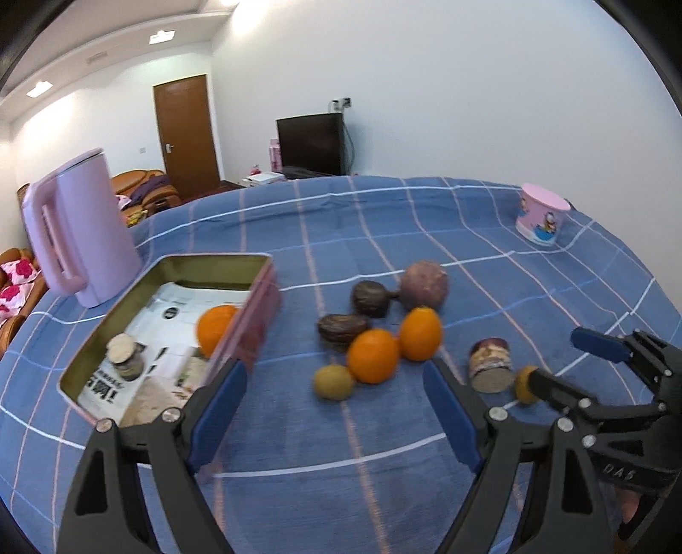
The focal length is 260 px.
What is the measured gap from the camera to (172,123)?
2776 millimetres

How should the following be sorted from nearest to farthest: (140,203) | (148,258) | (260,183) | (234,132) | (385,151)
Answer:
(148,258), (385,151), (260,183), (140,203), (234,132)

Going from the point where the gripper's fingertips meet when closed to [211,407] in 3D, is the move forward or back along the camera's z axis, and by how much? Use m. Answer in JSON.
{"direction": "back", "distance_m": 0.058}

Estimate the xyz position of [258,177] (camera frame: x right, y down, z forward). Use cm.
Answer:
(-64.6, -99.0, 204.3)

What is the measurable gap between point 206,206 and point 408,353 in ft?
1.231

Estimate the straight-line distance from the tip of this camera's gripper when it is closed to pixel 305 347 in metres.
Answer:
0.084

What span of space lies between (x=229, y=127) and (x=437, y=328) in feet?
12.715

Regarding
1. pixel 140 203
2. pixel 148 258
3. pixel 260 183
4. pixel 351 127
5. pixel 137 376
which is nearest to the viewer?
pixel 137 376

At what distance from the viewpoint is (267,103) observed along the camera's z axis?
79.95 inches

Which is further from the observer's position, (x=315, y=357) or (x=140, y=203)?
(x=140, y=203)

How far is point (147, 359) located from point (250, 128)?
122.35 inches

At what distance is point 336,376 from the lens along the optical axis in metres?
0.164

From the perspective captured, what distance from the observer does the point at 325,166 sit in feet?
5.316

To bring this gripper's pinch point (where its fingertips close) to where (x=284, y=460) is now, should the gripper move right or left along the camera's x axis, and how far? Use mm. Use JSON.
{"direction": "left", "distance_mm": 30}

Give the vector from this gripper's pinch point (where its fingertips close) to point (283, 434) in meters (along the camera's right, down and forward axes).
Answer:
(-0.032, 0.059, 0.019)

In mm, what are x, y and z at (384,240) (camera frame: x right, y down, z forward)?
(70, -70, 351)

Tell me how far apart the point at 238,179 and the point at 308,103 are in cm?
204.9

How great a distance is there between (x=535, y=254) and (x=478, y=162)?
92.7 centimetres

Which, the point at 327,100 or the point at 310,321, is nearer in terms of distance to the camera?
the point at 310,321

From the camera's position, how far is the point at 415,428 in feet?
0.485

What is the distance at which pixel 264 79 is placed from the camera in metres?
1.869

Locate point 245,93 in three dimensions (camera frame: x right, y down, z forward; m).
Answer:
(-1.013, -2.277, 2.244)

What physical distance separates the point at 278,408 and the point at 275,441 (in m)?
0.025

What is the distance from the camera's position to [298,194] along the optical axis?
38.6 centimetres

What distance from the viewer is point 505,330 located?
206 millimetres

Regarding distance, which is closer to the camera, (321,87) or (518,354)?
(518,354)

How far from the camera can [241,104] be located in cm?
241.6
